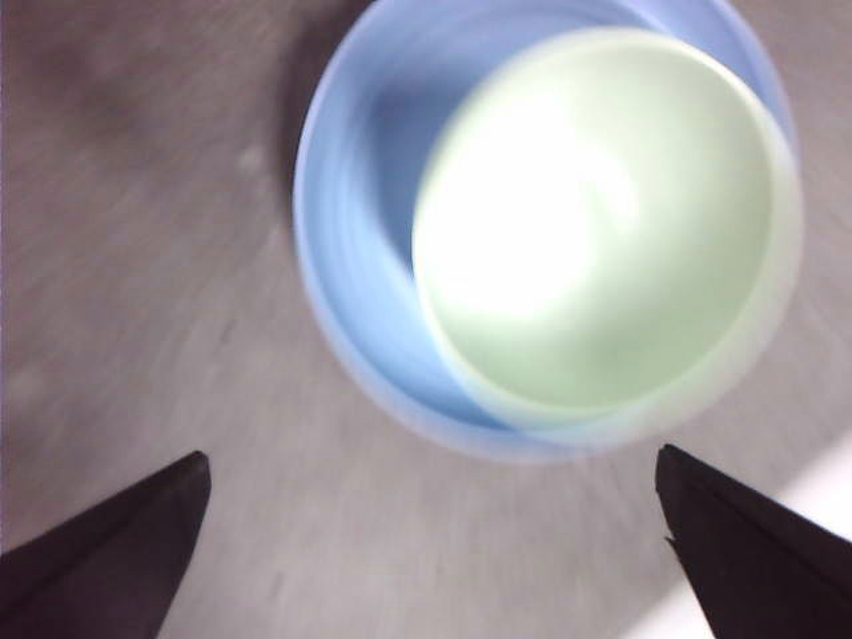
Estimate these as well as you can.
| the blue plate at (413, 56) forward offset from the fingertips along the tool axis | 14 centimeters |
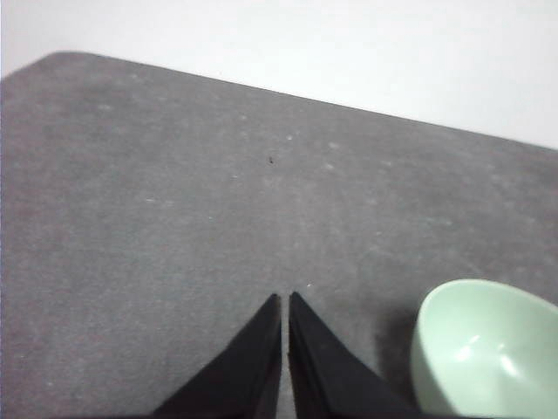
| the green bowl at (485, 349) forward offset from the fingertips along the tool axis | 13 centimeters |
